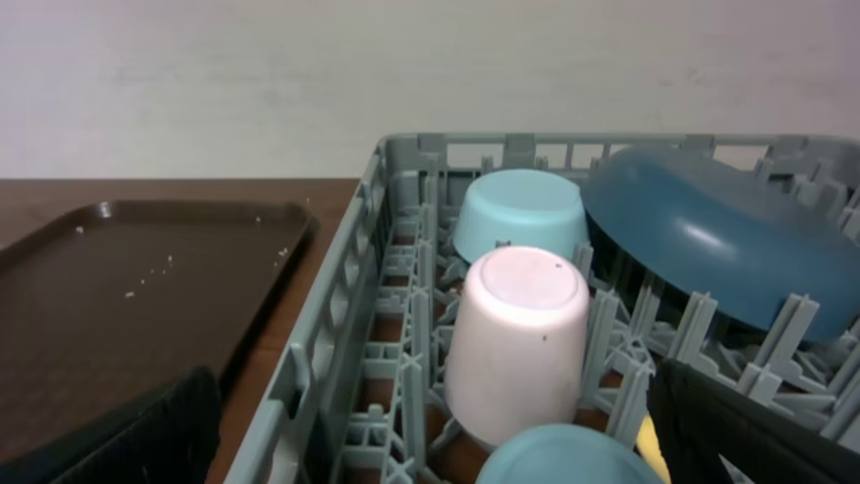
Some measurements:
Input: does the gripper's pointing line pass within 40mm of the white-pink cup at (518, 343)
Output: no
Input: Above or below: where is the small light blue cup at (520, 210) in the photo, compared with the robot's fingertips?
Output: above
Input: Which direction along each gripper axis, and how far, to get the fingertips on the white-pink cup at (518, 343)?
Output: right by 39mm, down by 46mm, forward by 79mm
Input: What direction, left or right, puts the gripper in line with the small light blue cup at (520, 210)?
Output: right
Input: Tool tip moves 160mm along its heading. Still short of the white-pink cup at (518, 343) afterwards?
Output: no
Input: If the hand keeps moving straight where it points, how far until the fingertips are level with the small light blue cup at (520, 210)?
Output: 231mm
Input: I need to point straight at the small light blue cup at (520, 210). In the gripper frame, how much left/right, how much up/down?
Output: right by 68mm, down by 43mm
